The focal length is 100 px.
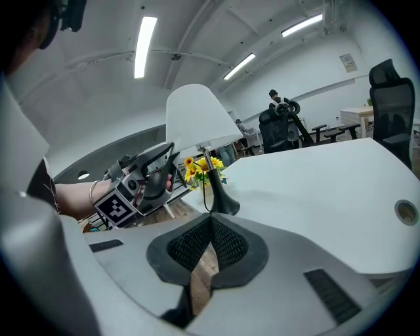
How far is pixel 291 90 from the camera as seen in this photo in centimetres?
214.8

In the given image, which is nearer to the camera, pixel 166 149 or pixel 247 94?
pixel 166 149

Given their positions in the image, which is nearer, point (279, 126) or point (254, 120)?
point (279, 126)

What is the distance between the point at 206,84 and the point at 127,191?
14.521 feet

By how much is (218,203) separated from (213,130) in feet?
0.665

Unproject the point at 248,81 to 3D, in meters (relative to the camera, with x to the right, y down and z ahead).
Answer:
(1.405, -3.203, 2.975)

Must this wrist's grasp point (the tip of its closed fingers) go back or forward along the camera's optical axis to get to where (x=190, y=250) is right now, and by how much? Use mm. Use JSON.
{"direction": "back", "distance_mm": 36}

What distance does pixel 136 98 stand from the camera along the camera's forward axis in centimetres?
215.0

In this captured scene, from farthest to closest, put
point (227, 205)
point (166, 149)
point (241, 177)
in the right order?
point (241, 177) → point (227, 205) → point (166, 149)

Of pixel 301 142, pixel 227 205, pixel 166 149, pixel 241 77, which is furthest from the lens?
pixel 241 77

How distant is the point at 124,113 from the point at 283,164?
3.508 m

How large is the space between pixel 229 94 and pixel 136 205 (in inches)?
195.47

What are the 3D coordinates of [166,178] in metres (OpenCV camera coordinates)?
(-0.084, 0.024, 0.175)

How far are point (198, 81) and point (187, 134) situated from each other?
4025 millimetres

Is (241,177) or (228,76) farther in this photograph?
(228,76)

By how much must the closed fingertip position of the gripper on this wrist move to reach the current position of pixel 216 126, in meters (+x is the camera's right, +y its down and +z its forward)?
(0.018, -0.140, 0.102)

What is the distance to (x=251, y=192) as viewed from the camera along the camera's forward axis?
33.8 centimetres

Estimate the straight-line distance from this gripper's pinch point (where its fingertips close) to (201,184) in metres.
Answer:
0.325

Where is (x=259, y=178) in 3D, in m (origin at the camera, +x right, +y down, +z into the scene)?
(0.207, 0.053, 0.402)

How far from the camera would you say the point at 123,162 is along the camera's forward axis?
180 millimetres

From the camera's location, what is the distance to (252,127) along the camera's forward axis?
3887mm

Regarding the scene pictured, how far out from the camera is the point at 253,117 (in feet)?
11.896

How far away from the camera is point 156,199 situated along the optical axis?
0.493 ft

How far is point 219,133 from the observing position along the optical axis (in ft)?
0.672

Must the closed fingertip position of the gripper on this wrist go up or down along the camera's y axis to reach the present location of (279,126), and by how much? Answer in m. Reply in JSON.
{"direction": "up", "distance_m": 0.554}

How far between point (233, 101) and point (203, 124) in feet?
15.280

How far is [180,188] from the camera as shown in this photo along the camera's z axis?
120.43 inches
